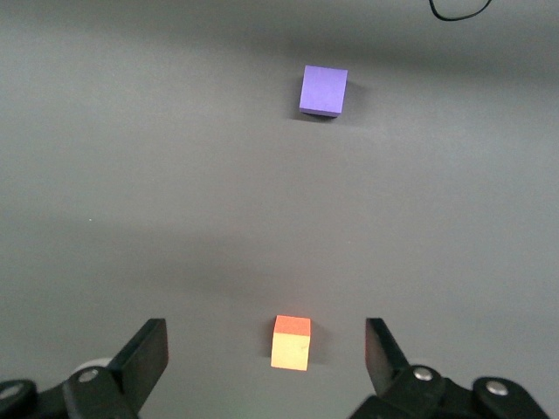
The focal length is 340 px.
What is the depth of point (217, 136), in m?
0.568
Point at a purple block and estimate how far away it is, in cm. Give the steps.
Pixel: (323, 91)
Edge pixels: (319, 114), (326, 68)
Size in the image = sqrt((326 - 319)^2 + (114 - 68)^2) = 47 px
True size: about 6.4 cm
Distance = focal length * true size / size in the image = 340 * 6.4 / 47 = 46.3 cm
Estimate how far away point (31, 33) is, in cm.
56.6
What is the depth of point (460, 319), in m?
0.584
